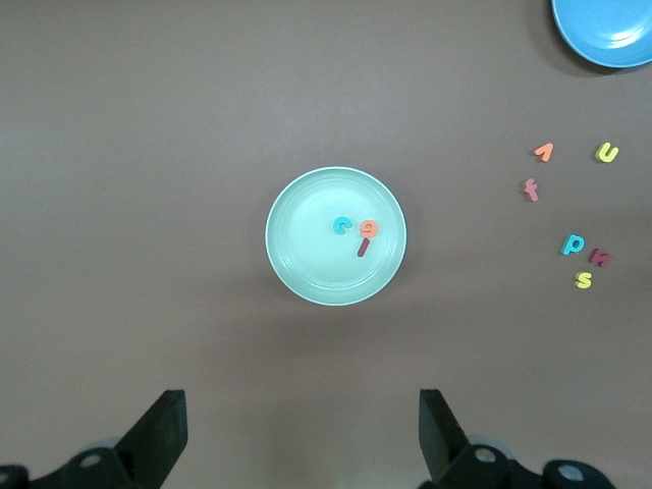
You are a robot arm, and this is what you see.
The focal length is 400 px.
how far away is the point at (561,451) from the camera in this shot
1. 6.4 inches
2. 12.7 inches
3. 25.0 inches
3. 25.0 inches
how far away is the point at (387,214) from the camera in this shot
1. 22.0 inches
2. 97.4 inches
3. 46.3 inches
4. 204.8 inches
1. 22.0 inches
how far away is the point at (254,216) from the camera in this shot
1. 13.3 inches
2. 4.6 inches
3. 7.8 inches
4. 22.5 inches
4. 22.5 inches
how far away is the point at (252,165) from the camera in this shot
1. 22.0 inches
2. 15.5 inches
1. 22.0 inches
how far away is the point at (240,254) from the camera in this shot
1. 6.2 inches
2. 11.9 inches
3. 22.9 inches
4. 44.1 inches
3. 22.9 inches
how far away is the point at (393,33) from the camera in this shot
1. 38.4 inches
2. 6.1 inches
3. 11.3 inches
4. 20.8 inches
4. 20.8 inches
